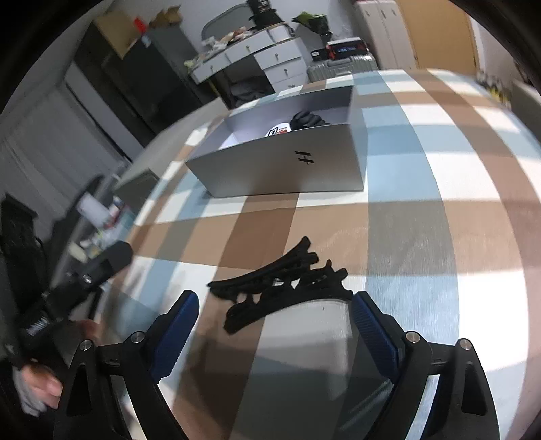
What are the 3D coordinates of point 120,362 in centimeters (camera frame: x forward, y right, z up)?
(4.8, -5.6, -4.6)

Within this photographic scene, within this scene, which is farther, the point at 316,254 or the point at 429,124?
the point at 429,124

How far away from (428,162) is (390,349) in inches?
6.72

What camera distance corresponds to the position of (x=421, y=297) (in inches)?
3.89

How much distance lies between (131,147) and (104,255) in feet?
10.69

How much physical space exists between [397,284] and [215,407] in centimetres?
15.2

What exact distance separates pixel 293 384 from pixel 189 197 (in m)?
0.28

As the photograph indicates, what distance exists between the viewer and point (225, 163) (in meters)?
0.19

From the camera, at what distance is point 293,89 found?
431 millimetres

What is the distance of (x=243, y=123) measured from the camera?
0.25 meters

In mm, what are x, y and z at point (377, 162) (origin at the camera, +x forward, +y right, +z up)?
(175, 96, 69)

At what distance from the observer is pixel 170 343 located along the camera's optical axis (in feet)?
0.24

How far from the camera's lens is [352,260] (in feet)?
0.44

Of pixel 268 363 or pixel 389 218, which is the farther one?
pixel 389 218

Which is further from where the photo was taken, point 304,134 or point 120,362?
point 304,134

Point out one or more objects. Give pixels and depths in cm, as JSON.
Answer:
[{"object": "checked tablecloth", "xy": [423, 203], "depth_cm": 13.0}, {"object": "open grey box", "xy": [287, 166], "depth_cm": 17.4}]

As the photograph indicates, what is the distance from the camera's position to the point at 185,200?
0.984 feet

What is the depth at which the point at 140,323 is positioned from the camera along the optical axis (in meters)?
0.19
